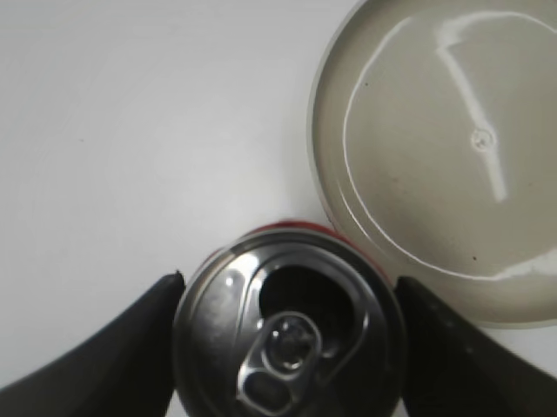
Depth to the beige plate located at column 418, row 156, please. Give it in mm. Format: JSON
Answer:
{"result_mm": 237}
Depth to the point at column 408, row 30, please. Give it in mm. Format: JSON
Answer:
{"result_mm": 236}
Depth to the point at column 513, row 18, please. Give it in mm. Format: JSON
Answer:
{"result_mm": 233}
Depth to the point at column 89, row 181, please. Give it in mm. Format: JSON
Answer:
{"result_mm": 278}
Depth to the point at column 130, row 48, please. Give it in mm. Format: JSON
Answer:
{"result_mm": 279}
